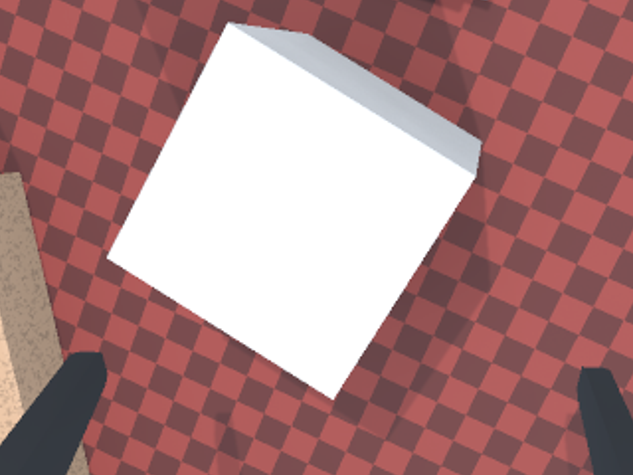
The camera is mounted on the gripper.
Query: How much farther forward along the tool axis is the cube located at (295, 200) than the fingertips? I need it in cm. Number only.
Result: 1.2
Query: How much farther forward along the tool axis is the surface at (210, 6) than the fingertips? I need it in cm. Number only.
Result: 8.0
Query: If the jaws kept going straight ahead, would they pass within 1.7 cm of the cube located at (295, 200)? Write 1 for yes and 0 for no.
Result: 0
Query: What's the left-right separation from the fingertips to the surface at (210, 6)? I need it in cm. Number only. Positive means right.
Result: -4.0
